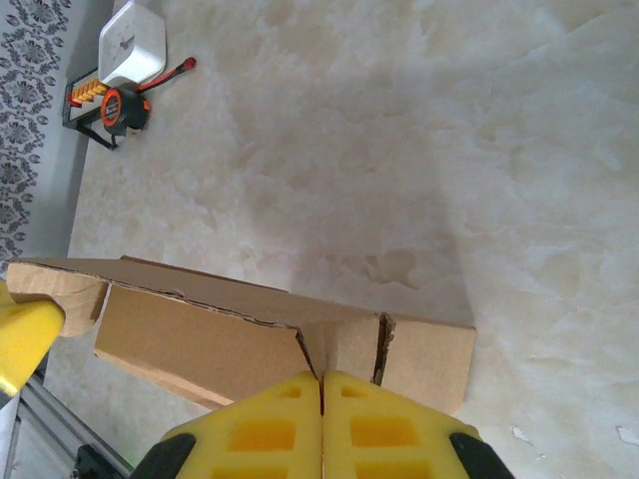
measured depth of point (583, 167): 0.224 m
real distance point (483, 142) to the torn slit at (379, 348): 0.177 m
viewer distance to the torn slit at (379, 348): 0.146 m
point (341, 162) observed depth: 0.320 m
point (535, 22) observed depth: 0.247 m
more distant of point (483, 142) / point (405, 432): point (483, 142)
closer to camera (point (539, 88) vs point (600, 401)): point (600, 401)
